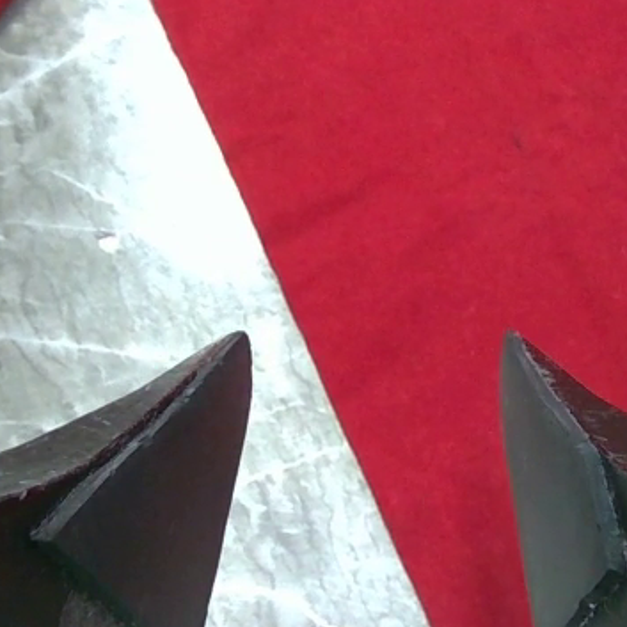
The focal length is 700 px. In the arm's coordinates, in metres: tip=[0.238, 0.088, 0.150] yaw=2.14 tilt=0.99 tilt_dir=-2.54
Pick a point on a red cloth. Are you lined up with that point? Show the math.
Red cloth: pixel (608, 102)
Where the gripper would land if lowered straight down: (407, 350)
Gap right in the image ~ 0.085 m
Gap up in the image ~ 0.103 m
Image right, in the arm's axes = (cos(yaw), sin(yaw)) = (cos(2.14), sin(2.14)) = (-0.539, 0.842)
Image up, in the arm's axes = (-sin(yaw), cos(yaw)) = (-0.842, -0.539)
Move = gap right * image right + gap up * image up = 0.085 * (-0.539, 0.842) + 0.103 * (-0.842, -0.539) = (-0.133, 0.016) m
Goal = tip + move = (0.238, 0.088) + (-0.133, 0.016) = (0.105, 0.104) m
Length of the move = sqrt((-0.133)**2 + 0.016**2) = 0.134 m
Lined up (within 0.02 m)? 0.134 >= 0.02, so no
